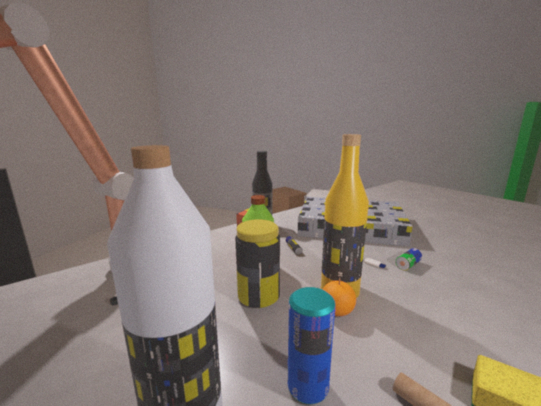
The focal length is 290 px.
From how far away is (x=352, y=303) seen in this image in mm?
485

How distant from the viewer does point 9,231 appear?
2038 mm

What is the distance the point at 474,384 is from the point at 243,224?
39.0cm

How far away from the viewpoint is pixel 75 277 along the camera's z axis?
24.67 inches

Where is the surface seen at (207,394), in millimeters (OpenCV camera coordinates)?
(-64, 193, 293)

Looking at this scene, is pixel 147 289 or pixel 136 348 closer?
pixel 147 289

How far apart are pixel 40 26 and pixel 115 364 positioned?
0.507 m

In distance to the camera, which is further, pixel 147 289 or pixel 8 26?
pixel 8 26

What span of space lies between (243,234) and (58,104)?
375mm

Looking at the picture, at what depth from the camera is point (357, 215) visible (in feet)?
1.623

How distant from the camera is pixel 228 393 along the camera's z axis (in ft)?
1.206

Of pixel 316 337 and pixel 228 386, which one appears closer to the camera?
pixel 316 337

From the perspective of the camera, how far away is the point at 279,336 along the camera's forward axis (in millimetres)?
460

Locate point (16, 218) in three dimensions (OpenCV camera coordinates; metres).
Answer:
(-1.784, 0.107, 2.046)

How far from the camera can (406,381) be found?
0.354 metres

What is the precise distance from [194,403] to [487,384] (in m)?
0.329

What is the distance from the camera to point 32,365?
41.0cm
